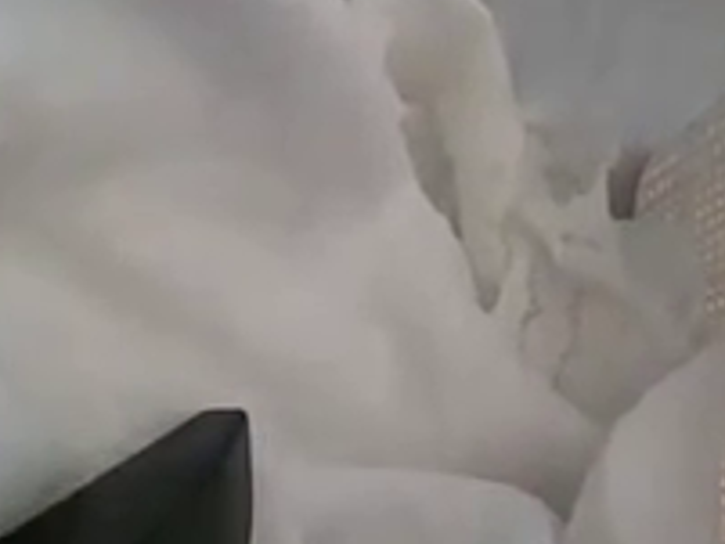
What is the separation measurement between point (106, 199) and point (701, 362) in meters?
0.115

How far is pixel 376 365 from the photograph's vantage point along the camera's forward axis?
0.154 m

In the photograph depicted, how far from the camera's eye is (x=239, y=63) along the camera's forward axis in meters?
0.126

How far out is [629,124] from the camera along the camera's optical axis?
0.941 ft

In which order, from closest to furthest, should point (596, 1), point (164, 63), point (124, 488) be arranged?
point (124, 488)
point (164, 63)
point (596, 1)

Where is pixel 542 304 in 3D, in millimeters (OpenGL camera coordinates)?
(32, -6, -205)

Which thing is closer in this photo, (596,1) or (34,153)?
(34,153)

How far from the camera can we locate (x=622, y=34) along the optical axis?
294 millimetres

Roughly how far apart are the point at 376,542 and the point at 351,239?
0.038m

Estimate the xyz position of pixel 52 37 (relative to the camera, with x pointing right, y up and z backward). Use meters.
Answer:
(-0.028, 0.021, -0.106)

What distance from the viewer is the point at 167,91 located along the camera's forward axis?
0.120m

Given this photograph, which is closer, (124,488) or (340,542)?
(124,488)

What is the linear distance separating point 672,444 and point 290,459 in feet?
0.219

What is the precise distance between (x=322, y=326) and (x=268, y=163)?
0.022 m

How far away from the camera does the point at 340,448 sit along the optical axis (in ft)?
0.482

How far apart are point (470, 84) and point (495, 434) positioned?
70 millimetres

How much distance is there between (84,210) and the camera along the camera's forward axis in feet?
0.375

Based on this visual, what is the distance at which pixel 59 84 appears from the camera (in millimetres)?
108

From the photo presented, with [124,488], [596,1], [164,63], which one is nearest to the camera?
[124,488]

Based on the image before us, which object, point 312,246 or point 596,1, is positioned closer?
point 312,246

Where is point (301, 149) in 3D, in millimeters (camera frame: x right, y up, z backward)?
(-7, 14, -138)

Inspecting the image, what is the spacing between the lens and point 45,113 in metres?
0.107

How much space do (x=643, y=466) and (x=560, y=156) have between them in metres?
0.120
